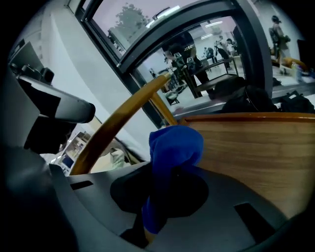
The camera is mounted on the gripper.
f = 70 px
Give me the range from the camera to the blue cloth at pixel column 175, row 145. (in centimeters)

Seen from the camera, the blue cloth at pixel column 175, row 145 lies at a depth of 8.5 cm.

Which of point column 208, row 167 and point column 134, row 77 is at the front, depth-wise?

When point column 208, row 167 and point column 134, row 77 are compared by distance to the camera, the closer is point column 208, row 167.

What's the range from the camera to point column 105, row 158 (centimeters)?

Looking through the camera, point column 105, row 158 is about 55.1 cm away.

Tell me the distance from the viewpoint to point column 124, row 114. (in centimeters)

Relative to the camera, point column 124, row 114 sits at a depth of 10.9 cm.

